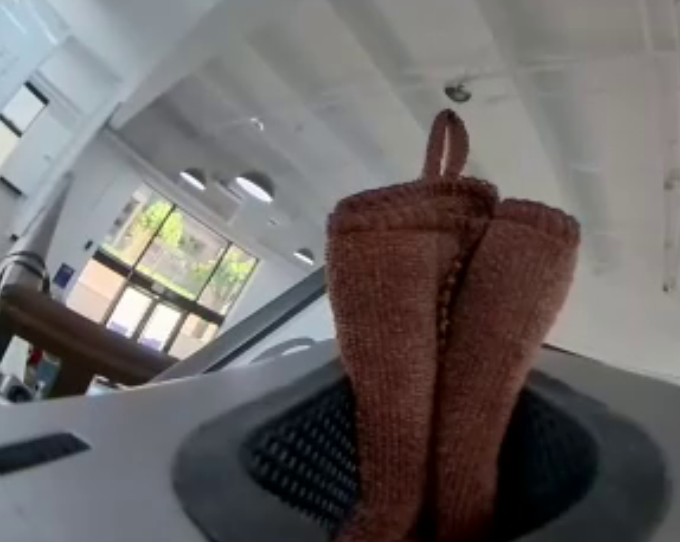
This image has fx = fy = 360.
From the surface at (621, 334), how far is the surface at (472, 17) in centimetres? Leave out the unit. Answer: 527
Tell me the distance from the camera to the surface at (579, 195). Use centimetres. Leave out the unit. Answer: 342
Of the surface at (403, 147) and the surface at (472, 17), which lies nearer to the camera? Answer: surface at (472, 17)
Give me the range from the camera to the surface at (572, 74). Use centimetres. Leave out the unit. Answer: 205
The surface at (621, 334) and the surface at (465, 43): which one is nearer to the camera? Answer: surface at (465, 43)
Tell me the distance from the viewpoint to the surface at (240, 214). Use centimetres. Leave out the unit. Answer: 884
